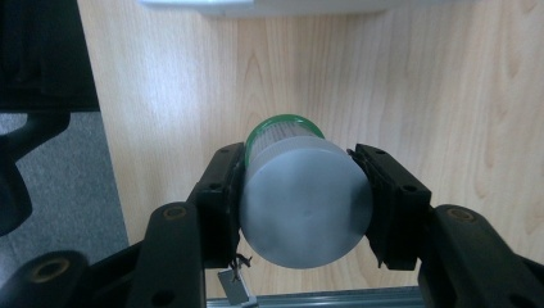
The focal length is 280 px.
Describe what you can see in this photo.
A black gripper is around a cylindrical container with a smooth grey top and a green rim at its far end, above a light wood-grain table. Part of a pale object shows at the top edge. To the left of the table there is grey carpet and part of what looks like a black chair.
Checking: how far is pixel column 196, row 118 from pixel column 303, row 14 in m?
about 0.119 meters
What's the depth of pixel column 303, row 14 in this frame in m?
about 0.215 meters
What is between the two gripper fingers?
A round container with a grey top is between the gripper fingers.
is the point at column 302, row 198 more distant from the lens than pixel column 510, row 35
no
